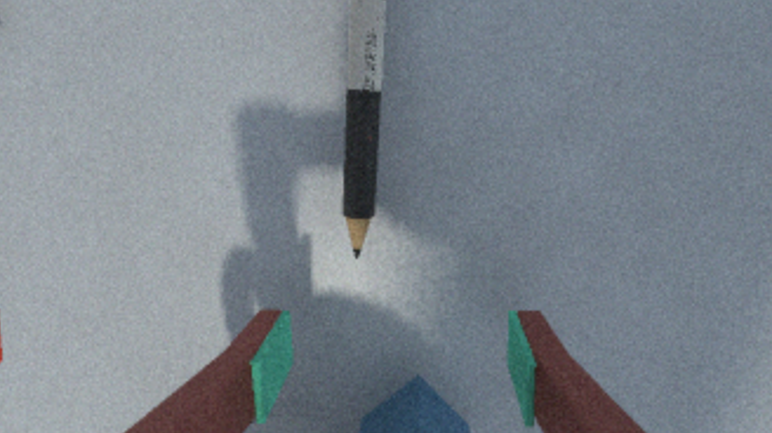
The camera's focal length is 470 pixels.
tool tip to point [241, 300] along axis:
1.2 centimetres
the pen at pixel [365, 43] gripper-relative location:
1.0 centimetres to the left, 9.5 centimetres up, 0.1 centimetres forward
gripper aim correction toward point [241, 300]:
5.8 centimetres to the left, 0.6 centimetres up
